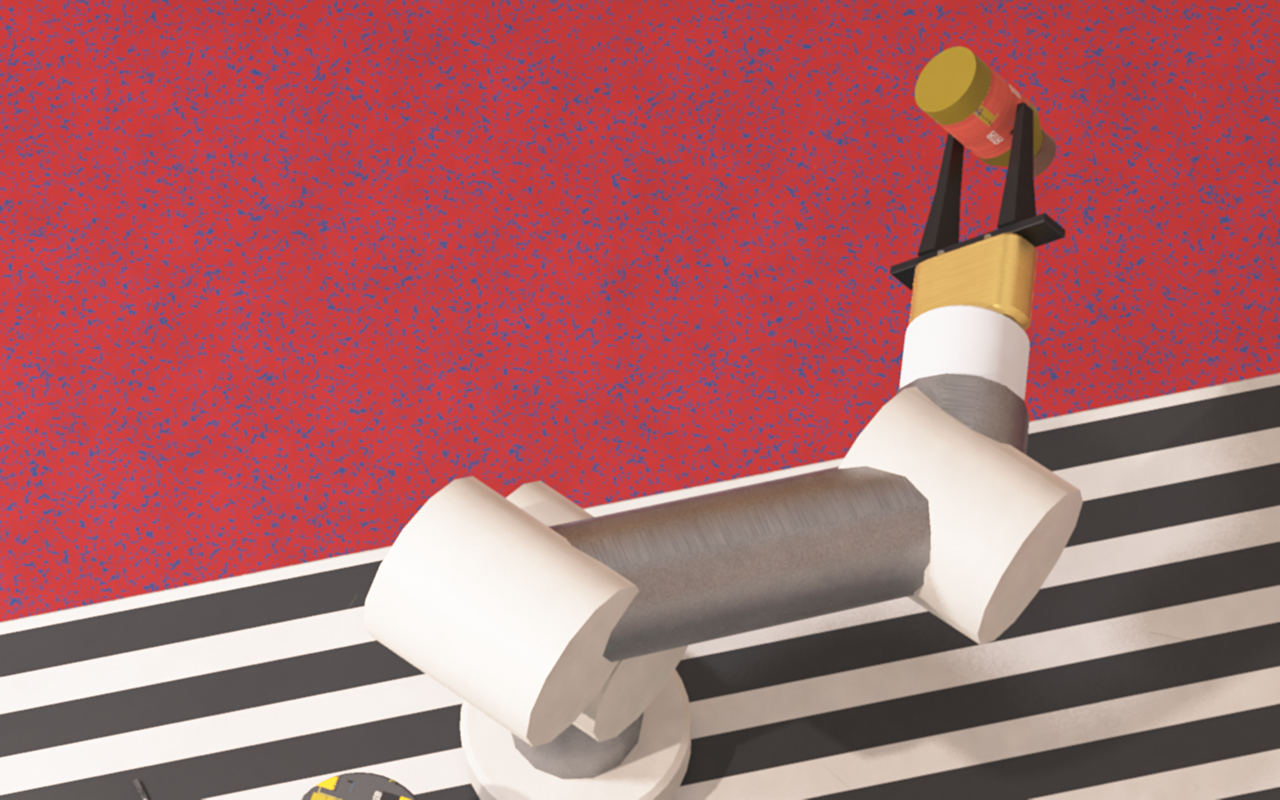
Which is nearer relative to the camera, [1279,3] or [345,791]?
[345,791]

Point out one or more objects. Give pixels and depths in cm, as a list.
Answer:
- bottle (978,108): 296.9 cm

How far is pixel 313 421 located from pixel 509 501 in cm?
133.5

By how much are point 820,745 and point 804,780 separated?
25mm

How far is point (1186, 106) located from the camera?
13.786 feet

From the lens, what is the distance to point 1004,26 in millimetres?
4242

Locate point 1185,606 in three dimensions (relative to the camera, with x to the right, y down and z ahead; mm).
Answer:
(328, 124, 3036)

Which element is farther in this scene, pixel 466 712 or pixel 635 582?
pixel 466 712

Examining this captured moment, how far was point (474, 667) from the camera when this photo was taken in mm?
2697

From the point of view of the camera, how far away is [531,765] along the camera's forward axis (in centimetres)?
295.2

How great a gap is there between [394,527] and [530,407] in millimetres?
152

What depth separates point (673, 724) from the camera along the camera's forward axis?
296.4 centimetres

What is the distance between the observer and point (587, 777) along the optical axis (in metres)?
2.946

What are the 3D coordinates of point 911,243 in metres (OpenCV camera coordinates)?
(0.223, -0.128, 4.141)

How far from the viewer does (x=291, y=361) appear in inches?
161.19

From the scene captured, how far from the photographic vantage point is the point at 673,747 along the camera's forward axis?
2956 millimetres

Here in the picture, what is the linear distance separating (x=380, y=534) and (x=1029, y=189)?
1170mm

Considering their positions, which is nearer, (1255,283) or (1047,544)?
(1047,544)
